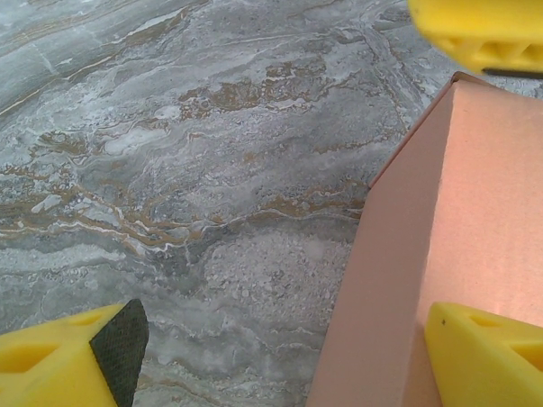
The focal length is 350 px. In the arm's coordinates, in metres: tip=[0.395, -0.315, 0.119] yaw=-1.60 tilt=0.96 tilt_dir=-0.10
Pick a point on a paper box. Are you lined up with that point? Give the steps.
Paper box: pixel (462, 236)
Spot straight below the gripper: (261, 355)
Error right in the image ≈ 0.056 m
Error up in the image ≈ 0.027 m
Image right, in the arm's axes = (cos(yaw), sin(yaw)) = (cos(-1.60), sin(-1.60)) = (-0.029, -1.000)
Image up, in the arm's axes = (-sin(yaw), cos(yaw)) = (1.000, -0.029)
Move = error right * image right + error up * image up = 0.056 * (-0.029, -1.000) + 0.027 * (1.000, -0.029) = (0.025, -0.057) m
Goal = tip + move = (0.395, -0.315) + (0.025, -0.057) = (0.420, -0.372) m
Distance to move = sqrt(0.025^2 + (-0.057)^2) = 0.062 m
Lined up (within 0.02 m)? 0.062 >= 0.02, so no
